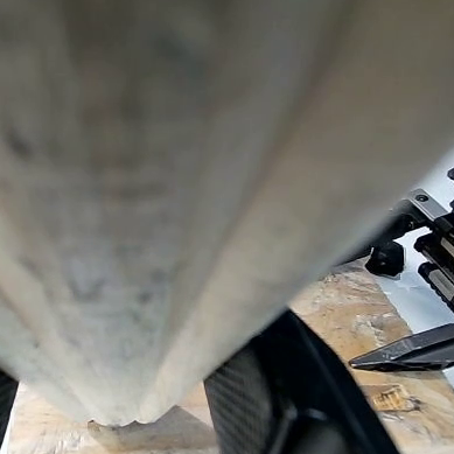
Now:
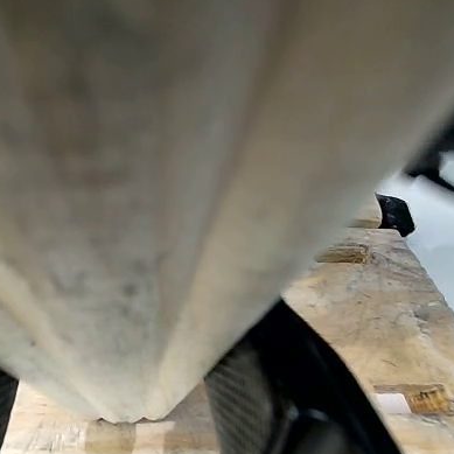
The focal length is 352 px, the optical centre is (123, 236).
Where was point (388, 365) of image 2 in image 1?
hidden
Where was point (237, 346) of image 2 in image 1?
on the gripper
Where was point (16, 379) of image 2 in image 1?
on the gripper
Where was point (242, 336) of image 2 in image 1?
on the gripper
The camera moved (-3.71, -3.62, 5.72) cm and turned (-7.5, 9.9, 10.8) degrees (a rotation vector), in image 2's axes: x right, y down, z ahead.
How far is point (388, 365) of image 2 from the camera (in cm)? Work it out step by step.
Same point in image 1: hidden, so can't triangulate
Depth by eye ≈ 13.0 cm
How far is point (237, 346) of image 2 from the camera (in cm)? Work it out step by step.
Same point in image 1: it moves with the camera, so can't triangulate
Depth by eye ≈ 6.4 cm
